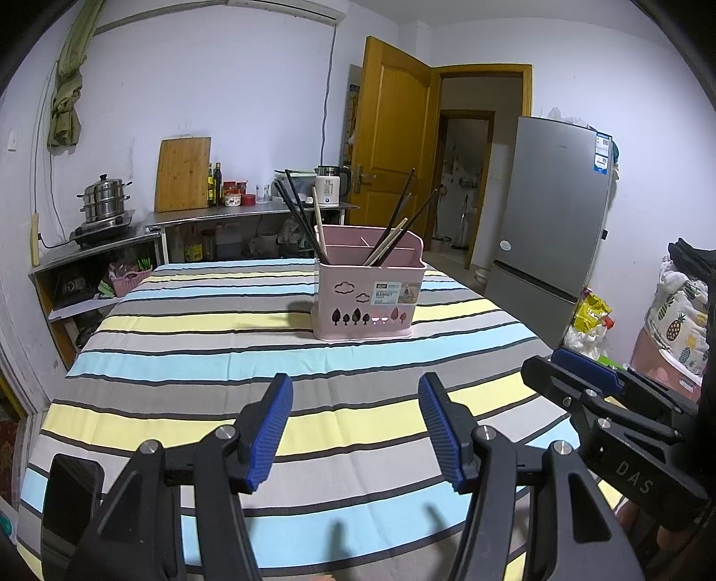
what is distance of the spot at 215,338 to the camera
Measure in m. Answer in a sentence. The range from the camera to the spot at 215,338 is 0.344 m.
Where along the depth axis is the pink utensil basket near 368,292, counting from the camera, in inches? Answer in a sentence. In this image, the depth of the pink utensil basket near 368,292 is roughly 14.1 in.
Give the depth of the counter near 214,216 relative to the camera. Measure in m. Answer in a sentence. The depth of the counter near 214,216 is 1.089 m.
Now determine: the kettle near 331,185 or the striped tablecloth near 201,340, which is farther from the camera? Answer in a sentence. Of the kettle near 331,185 and the striped tablecloth near 201,340, the one with the larger depth is the kettle.
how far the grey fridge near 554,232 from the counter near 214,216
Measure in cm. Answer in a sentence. The segment joining the grey fridge near 554,232 and the counter near 214,216 has a length of 153.0 cm.
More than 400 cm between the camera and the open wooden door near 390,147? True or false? False
